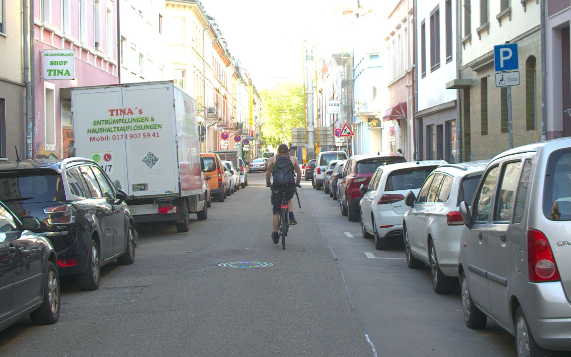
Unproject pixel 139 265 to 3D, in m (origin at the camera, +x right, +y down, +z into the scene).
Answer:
(-2.09, 1.31, 14.76)

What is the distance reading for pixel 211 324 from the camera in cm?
921

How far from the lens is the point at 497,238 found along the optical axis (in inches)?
313

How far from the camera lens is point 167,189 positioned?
21.1 m

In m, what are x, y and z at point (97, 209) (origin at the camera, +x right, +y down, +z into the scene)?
(-2.28, 0.42, 12.48)

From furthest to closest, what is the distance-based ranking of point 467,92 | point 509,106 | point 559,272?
1. point 467,92
2. point 509,106
3. point 559,272

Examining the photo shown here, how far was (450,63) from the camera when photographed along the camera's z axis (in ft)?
116

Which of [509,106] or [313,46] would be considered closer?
[509,106]

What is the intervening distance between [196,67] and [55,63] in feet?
143

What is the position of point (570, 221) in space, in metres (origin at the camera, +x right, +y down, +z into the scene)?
(1.84, 0.30, 6.52)

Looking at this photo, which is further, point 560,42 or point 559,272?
point 560,42

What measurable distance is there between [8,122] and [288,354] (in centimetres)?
1723

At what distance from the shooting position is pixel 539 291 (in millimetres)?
6521

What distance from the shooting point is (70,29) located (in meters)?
29.8

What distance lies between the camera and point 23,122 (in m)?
24.6

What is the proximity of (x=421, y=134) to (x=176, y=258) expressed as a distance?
30034 mm

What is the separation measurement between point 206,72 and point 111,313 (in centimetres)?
6514

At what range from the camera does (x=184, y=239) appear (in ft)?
64.7

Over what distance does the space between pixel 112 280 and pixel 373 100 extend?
189 feet

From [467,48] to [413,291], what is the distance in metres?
20.8

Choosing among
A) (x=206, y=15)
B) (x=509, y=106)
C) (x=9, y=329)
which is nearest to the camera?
(x=9, y=329)

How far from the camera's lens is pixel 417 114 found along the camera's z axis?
44.9 m

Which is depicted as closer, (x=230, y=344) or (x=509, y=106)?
(x=230, y=344)
